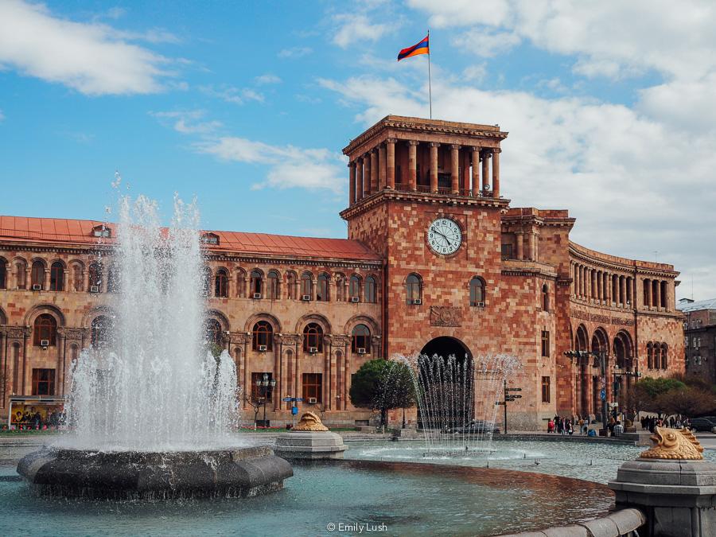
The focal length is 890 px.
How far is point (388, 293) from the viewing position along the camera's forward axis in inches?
2189

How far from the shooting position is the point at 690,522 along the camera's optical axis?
43.5 feet

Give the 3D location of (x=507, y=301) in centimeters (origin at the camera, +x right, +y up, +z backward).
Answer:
(979, -218, -5809)

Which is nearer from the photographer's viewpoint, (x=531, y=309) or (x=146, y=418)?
(x=146, y=418)

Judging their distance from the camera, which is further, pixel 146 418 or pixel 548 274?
pixel 548 274

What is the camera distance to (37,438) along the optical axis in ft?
119

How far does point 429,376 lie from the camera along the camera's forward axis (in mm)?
55969

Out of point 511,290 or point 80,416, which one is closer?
point 80,416

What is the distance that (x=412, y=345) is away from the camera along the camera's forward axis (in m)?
55.6

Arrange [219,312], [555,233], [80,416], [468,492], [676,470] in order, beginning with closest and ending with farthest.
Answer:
[676,470] < [468,492] < [80,416] < [219,312] < [555,233]

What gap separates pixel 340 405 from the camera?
54562mm

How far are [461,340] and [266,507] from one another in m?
41.8

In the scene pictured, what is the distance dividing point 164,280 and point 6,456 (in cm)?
1943

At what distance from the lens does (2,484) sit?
18.3 m

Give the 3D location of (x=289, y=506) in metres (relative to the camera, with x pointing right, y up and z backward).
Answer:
(-1.22, -4.20, -15.73)

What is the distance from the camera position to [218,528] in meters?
13.4

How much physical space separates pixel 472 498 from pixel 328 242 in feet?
139

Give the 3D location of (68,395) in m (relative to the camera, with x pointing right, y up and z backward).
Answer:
(-15.06, -6.61, -46.22)

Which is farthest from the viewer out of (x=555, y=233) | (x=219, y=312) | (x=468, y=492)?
(x=555, y=233)

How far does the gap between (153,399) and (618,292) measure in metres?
65.0

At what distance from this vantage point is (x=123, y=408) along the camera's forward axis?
796 inches

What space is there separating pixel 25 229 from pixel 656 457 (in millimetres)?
44364

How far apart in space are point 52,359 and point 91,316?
10.3 feet
